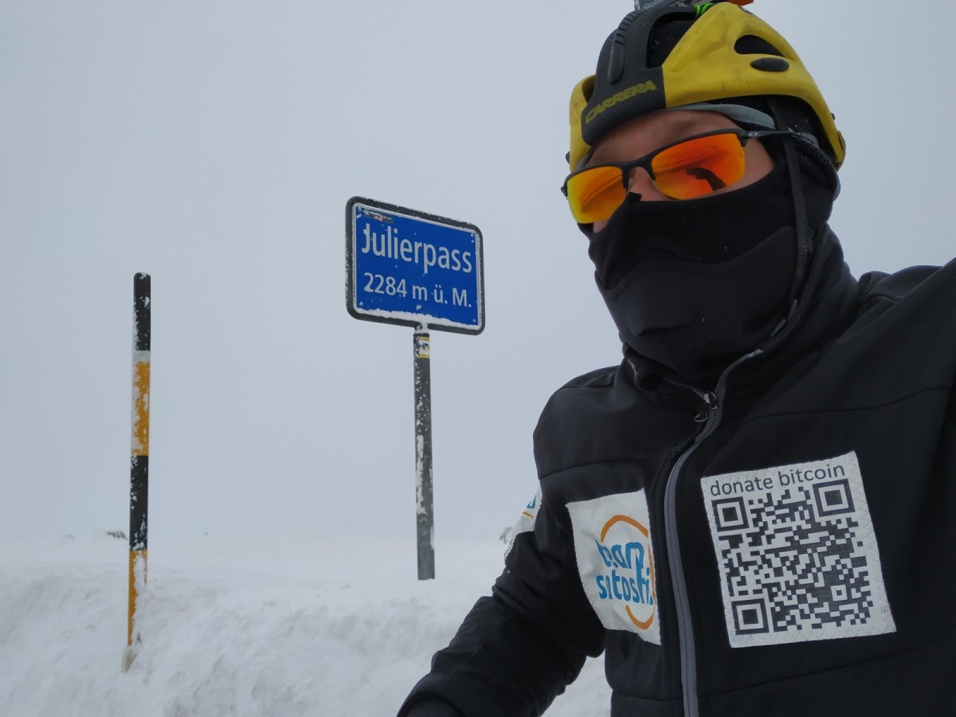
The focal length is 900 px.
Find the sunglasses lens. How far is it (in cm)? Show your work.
Location: (699, 166)
Edges: (654, 180), (742, 152)
Size in pixels = √((742 - 654)² + (180 - 152)²) = 92 px
Real size ≈ 6.2 cm
Depth = focal length · real size / size in pixels = 900 · 6.2 / 92 = 60.7 cm
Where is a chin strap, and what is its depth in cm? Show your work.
Location: (797, 205)
Edges: (774, 101), (795, 300)
Size in pixels = √((795 - 774)² + (300 - 101)²) = 200 px
Real size ≈ 13.3 cm
Depth = focal length · real size / size in pixels = 900 · 13.3 / 200 = 59.9 cm
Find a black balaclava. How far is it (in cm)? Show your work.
Location: (703, 271)
Edges: (616, 324), (832, 192)
Size in pixels = √((832 - 616)² + (324 - 192)²) = 253 px
Real size ≈ 16.9 cm
Depth = focal length · real size / size in pixels = 900 · 16.9 / 253 = 60.1 cm
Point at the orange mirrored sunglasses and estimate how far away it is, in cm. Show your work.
Location: (664, 172)
Edges: (569, 199), (794, 134)
Size in pixels = √((794 - 569)² + (199 - 134)²) = 234 px
Real size ≈ 15.8 cm
Depth = focal length · real size / size in pixels = 900 · 15.8 / 234 = 60.8 cm
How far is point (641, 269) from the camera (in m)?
0.612
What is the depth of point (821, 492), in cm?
52.5
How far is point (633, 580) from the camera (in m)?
0.613
